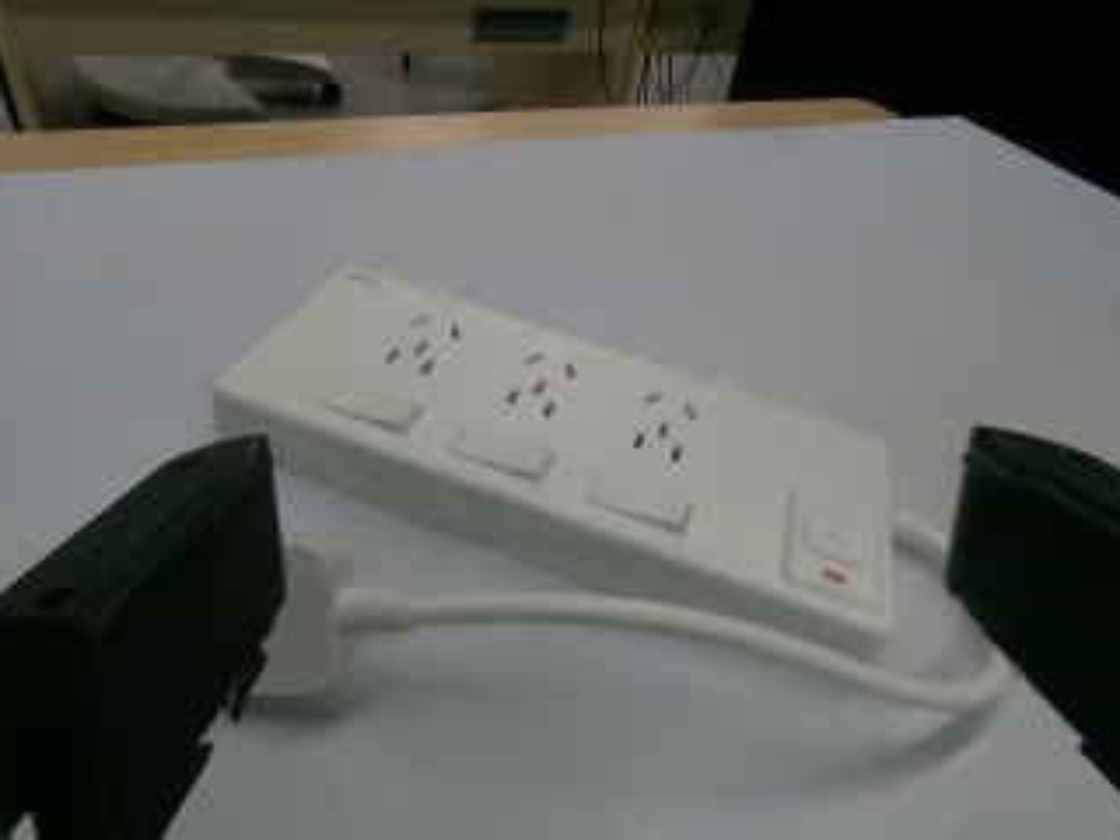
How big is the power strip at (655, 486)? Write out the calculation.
Actual size: about 21.0 cm
Edges: (249, 351), (890, 565)
Size in the image = sqrt((890 - 249)^2 + (565 - 351)^2) = 676 px
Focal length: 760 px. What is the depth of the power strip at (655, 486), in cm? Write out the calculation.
Distance = focal length * actual size / size in the image = 760 * 21.0 / 676 = 23.6 cm
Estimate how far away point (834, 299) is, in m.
0.39
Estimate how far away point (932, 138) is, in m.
0.61
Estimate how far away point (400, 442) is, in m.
0.23
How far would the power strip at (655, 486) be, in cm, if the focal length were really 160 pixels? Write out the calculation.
Distance = focal length * actual size / size in the image = 160 * 21.0 / 676 = 5.0 cm
